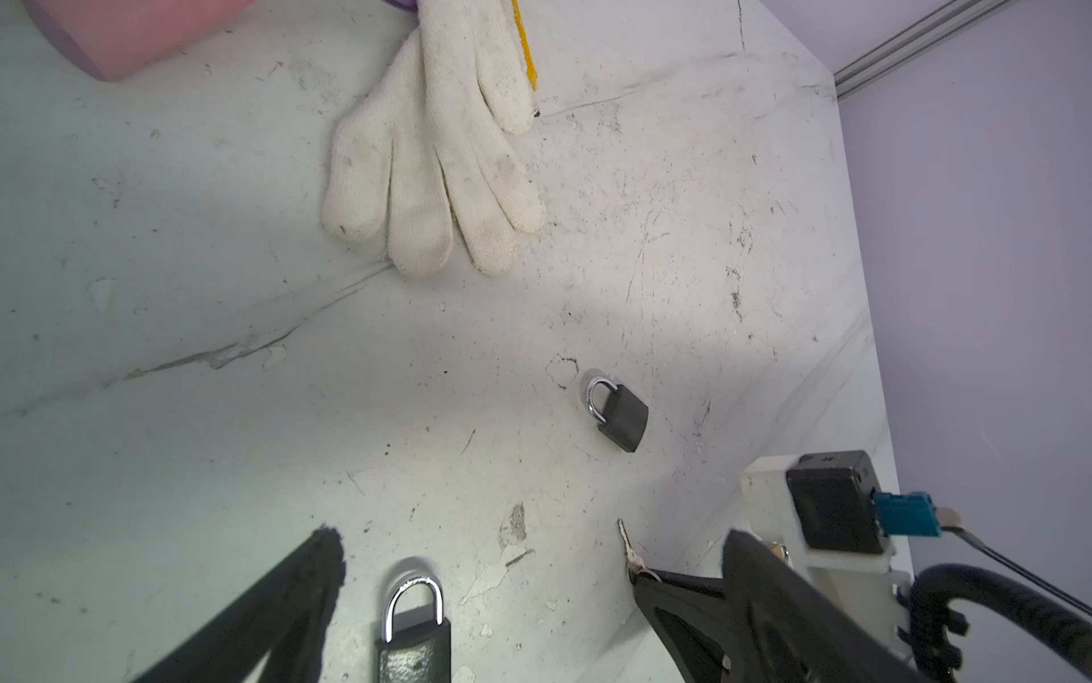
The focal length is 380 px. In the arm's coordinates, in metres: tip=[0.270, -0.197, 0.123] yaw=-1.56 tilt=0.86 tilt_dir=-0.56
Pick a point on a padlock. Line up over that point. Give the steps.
Padlock: pixel (623, 418)
Where the gripper would land: (412, 499)
Offset right in the picture ≈ 0.126 m
Offset up in the picture ≈ 0.036 m
Picture right, in the arm's axes = (cos(yaw), sin(yaw)) = (cos(-1.56), sin(-1.56)) = (0.011, -1.000)
Picture up, in the arm's axes = (-sin(yaw), cos(yaw)) = (1.000, 0.011)
Move = offset right × picture right + offset up × picture up = 0.126 × (0.011, -1.000) + 0.036 × (1.000, 0.011) = (0.037, -0.126) m
Goal = tip + move = (0.270, -0.197) + (0.037, -0.126) = (0.307, -0.323) m
Distance to move = √(0.037² + (-0.126)²) = 0.131 m
Lined up already (within 0.02 m)? 0.131 ≥ 0.02, so no
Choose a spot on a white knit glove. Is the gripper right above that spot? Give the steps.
White knit glove: pixel (422, 126)
Where the gripper would land: (412, 499)
Offset right in the picture ≈ -0.012 m, after correcting for the viewing angle (in raw pixels, the point is right of the landing spot)
Offset up in the picture ≈ 0.171 m
Picture right, in the arm's axes = (cos(yaw), sin(yaw)) = (cos(-1.56), sin(-1.56)) = (0.011, -1.000)
Picture up, in the arm's axes = (-sin(yaw), cos(yaw)) = (1.000, 0.011)
Move = offset right × picture right + offset up × picture up = -0.012 × (0.011, -1.000) + 0.171 × (1.000, 0.011) = (0.171, 0.014) m
Goal = tip + move = (0.270, -0.197) + (0.171, 0.014) = (0.441, -0.183) m
Distance to move = √(0.171² + 0.014²) = 0.172 m
Lined up (within 0.02 m)? 0.172 ≥ 0.02, so no
